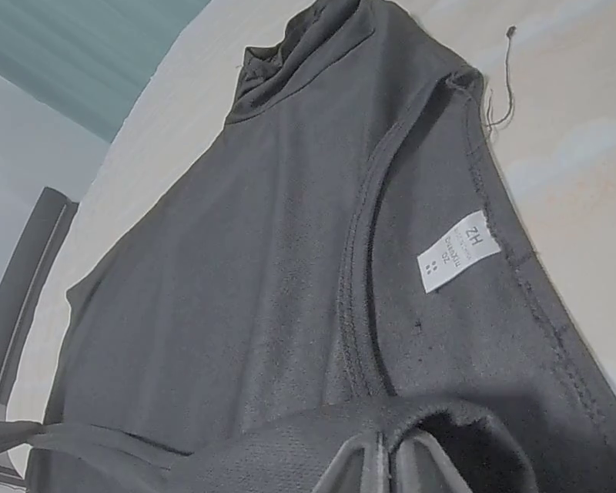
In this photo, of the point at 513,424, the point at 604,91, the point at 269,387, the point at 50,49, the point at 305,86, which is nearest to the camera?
the point at 513,424

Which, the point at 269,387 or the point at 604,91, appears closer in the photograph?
the point at 604,91

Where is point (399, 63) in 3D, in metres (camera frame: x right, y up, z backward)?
(0.048, 0.100, -0.201)

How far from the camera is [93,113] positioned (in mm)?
2280

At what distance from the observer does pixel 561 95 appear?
13.0 centimetres

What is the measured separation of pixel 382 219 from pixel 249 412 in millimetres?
104

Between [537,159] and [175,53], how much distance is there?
4.110ft

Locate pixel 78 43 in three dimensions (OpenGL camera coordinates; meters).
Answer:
(-1.239, 1.026, -1.834)

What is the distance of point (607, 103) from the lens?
0.373ft

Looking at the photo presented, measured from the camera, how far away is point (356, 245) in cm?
16.6

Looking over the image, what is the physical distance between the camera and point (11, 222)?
204.4 centimetres

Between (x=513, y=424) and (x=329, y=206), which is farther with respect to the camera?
(x=329, y=206)

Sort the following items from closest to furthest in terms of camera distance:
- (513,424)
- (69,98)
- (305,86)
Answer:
(513,424)
(305,86)
(69,98)

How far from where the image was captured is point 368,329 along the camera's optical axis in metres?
0.142

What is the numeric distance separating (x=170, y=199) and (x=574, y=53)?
1.183 feet

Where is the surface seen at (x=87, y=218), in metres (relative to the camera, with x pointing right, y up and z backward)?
(-0.495, 0.058, -0.851)

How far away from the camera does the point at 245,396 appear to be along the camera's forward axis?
0.591 feet

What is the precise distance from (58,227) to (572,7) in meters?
2.563

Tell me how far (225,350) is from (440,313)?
0.124 m

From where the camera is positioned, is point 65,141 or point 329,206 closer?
point 329,206

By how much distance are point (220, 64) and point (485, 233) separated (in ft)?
1.775

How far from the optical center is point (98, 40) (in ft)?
5.960

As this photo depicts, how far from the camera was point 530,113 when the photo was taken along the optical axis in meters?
0.138
